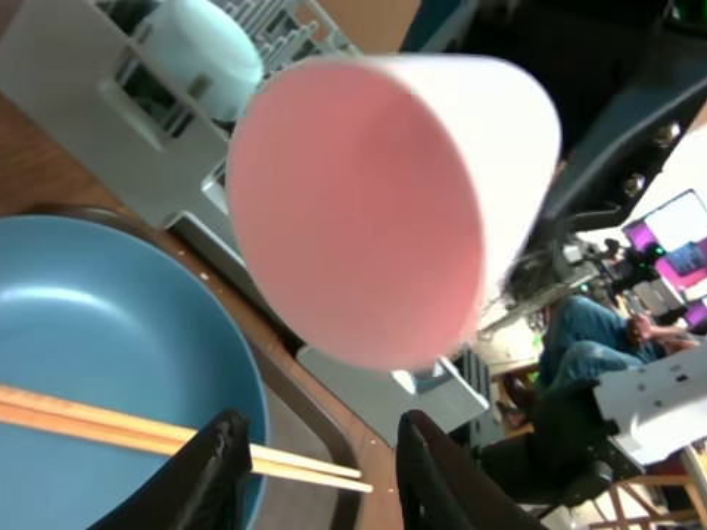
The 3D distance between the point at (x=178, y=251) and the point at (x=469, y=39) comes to 10.6 inches.
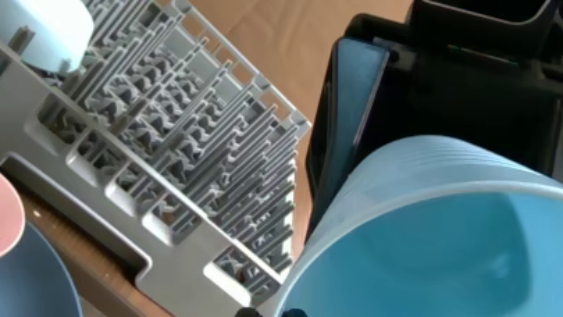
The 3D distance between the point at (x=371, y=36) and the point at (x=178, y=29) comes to 25.7 inches.
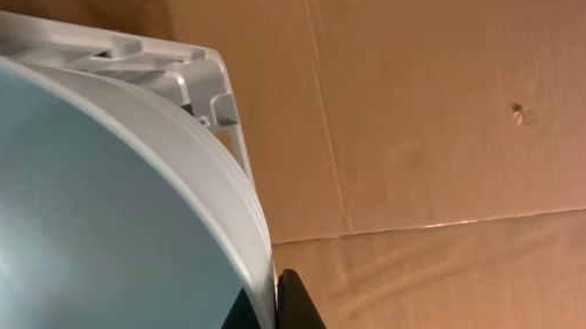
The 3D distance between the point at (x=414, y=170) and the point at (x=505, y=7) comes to 7.2 inches.
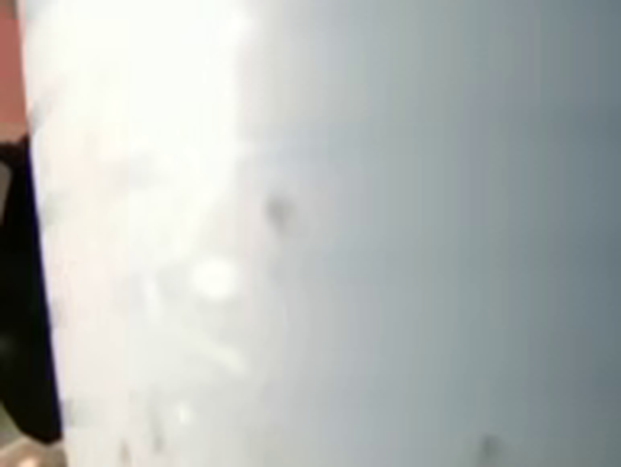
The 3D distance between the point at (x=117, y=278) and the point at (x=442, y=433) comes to 1.0 inches.
